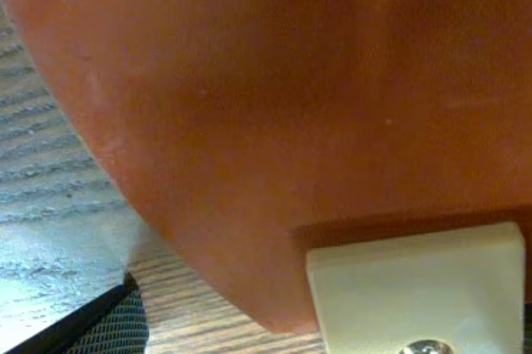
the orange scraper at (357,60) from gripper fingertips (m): 0.052
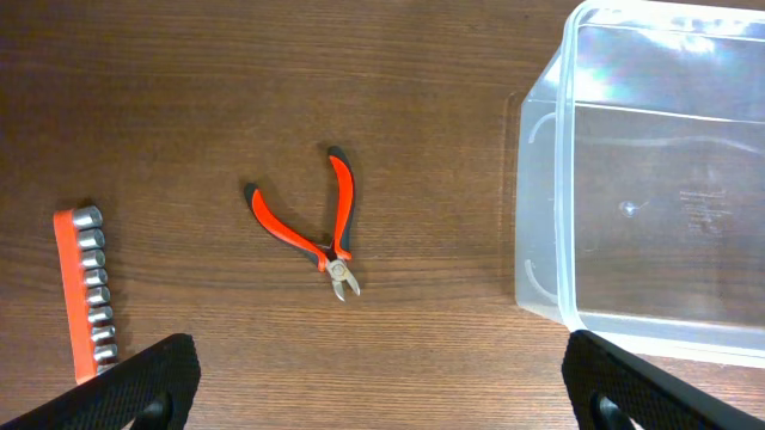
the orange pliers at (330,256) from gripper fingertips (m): 0.183
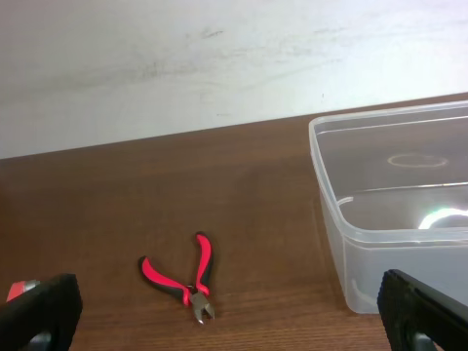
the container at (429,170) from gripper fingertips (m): 0.354
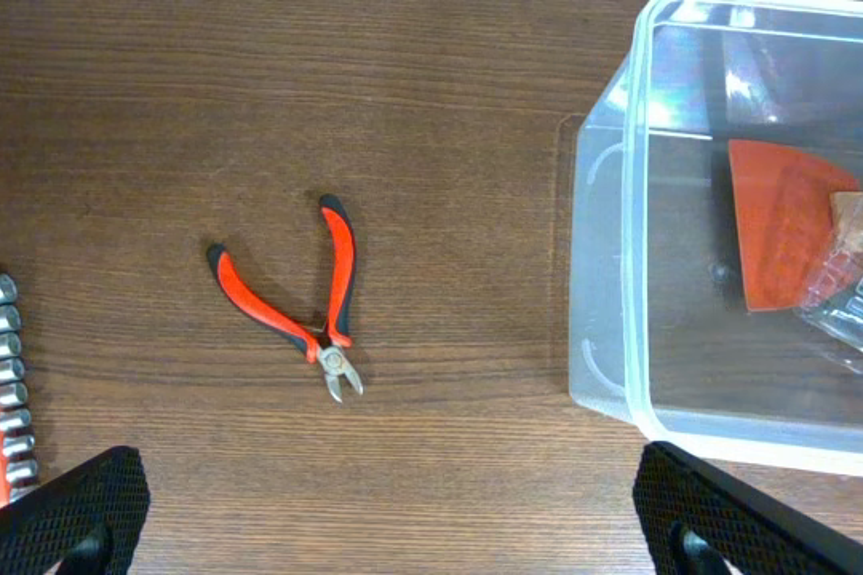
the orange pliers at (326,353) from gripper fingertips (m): 0.179
